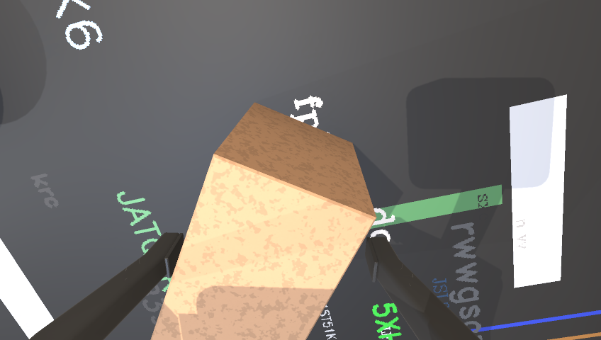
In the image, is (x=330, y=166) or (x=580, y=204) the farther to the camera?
(x=580, y=204)

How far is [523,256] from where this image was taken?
23.4 centimetres

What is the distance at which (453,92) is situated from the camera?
0.639ft

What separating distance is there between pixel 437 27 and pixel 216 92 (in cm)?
12.4

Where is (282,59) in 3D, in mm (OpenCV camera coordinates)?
(-10, -60, 191)

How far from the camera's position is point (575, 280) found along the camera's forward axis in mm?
239

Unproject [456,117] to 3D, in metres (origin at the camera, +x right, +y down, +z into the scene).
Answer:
(0.089, -0.030, 0.200)

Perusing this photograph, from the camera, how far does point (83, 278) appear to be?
254mm

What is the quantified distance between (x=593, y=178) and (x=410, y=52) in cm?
13.7

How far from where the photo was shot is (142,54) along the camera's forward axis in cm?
19.3

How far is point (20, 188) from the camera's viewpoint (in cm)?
22.8

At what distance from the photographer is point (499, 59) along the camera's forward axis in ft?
0.615

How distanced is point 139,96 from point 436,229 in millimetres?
199

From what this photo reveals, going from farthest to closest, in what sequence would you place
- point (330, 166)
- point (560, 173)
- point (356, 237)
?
1. point (560, 173)
2. point (330, 166)
3. point (356, 237)

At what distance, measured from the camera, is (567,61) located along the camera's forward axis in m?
0.187

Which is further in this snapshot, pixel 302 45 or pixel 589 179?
pixel 589 179

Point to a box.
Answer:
(267, 234)

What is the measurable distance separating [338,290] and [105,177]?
174 millimetres
